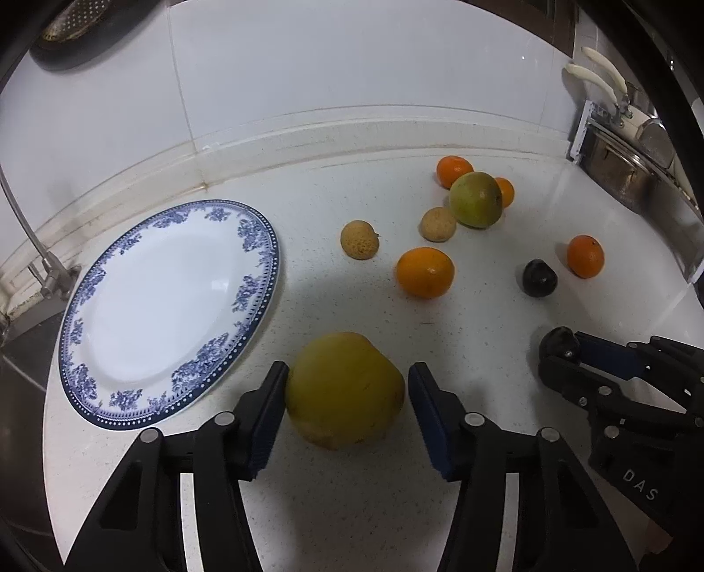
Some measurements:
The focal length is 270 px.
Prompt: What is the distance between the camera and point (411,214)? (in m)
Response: 0.225 m or so.

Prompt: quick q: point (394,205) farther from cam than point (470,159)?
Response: no

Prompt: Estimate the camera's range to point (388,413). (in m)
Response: Roughly 0.093 m.

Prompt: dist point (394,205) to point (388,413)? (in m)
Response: Close to 0.191 m.

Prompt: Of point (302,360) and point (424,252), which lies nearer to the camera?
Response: Point (302,360), I think.

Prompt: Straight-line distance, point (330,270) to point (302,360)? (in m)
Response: ~0.092 m

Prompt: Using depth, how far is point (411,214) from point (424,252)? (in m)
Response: Estimated: 0.084 m.

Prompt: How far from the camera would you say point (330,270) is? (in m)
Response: Roughly 0.183 m.

